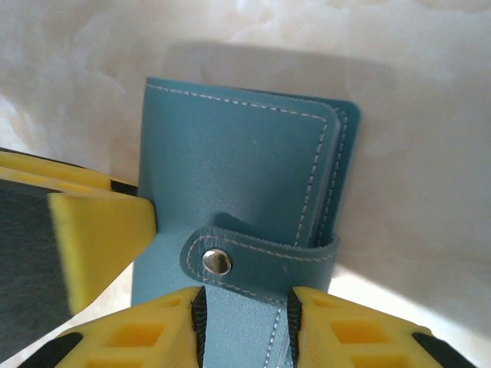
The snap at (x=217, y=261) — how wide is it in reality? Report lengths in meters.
0.010 m
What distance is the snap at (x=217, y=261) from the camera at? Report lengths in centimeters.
10.2 cm
